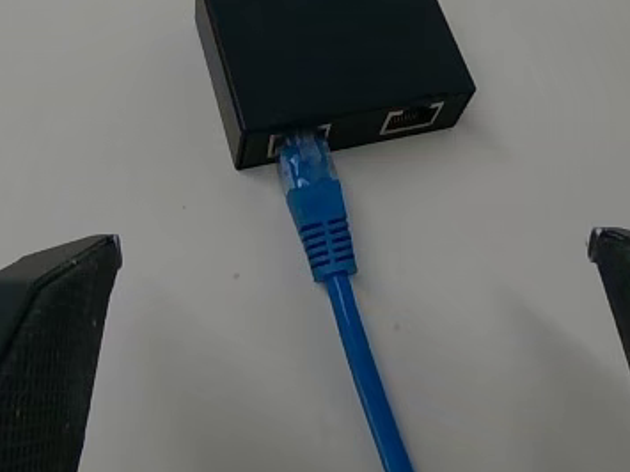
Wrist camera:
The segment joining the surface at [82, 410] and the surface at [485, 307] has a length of nine centimetres.
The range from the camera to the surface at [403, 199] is sixteen centimetres.
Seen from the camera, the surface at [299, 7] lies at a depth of fifteen centimetres.
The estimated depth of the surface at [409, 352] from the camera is fourteen centimetres.
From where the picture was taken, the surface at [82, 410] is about nine centimetres away.
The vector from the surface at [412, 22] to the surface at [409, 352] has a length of seven centimetres.
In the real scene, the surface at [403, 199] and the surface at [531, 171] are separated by three centimetres, point to point.
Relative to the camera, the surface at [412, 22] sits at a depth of sixteen centimetres.
